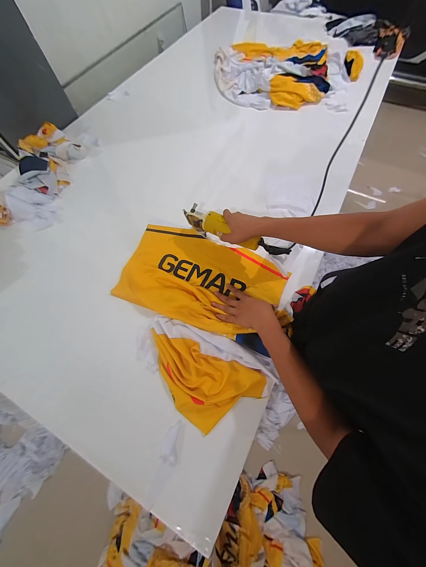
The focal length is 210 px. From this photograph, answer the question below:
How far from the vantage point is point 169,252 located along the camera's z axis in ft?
2.142

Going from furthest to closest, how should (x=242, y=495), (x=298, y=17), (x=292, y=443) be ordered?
1. (x=298, y=17)
2. (x=292, y=443)
3. (x=242, y=495)

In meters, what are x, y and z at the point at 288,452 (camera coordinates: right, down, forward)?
(0.409, 0.916, 1.122)

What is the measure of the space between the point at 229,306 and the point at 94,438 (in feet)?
1.417

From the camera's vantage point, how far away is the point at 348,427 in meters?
0.306

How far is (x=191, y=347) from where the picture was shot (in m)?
0.527

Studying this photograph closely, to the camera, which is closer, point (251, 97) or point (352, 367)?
point (352, 367)

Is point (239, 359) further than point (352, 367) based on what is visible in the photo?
Yes

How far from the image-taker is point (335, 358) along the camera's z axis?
383mm

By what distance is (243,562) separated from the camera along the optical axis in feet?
2.853

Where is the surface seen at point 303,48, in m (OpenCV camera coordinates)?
(0.477, -1.243, 1.095)

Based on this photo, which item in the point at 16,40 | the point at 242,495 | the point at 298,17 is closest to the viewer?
the point at 16,40

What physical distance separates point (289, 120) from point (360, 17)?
0.954m

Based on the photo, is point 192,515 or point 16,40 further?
point 16,40

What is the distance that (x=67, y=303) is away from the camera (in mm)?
656

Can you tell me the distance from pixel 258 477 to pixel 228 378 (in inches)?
39.63

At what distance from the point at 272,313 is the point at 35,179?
0.987 meters

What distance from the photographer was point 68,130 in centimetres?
95.2

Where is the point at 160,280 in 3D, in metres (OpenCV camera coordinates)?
(-0.155, -0.009, 0.608)

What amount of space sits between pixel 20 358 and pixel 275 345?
65.4cm

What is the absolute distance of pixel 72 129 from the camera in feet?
3.132

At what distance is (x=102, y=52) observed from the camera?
4.047 ft

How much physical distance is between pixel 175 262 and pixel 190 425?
16.84 inches
